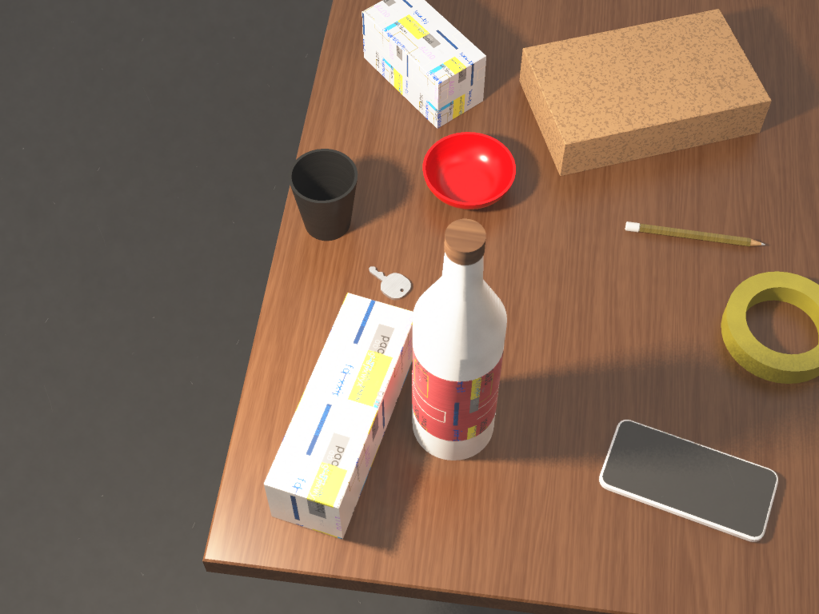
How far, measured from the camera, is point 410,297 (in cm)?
121.8

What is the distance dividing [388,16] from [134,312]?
85.8 centimetres

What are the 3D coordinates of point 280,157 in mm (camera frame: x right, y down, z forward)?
(-229, -264, 2170)

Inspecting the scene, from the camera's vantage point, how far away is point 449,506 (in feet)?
3.605

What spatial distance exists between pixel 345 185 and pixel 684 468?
1.428 ft

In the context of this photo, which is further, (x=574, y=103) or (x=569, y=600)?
(x=574, y=103)

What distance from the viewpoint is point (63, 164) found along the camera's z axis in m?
2.162

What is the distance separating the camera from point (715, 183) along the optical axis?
129.5cm

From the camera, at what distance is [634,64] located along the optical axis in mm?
1314

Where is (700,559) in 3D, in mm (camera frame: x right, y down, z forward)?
(255, 221, 1072)

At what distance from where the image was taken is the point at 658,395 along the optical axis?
115.9 cm

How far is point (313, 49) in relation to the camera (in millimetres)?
2310

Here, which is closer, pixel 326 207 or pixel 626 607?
pixel 626 607

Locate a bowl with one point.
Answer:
(469, 170)

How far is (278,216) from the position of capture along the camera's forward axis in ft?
6.893

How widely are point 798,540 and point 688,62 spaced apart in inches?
20.72

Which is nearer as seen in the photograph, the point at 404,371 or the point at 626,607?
the point at 626,607

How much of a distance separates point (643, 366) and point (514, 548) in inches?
8.90
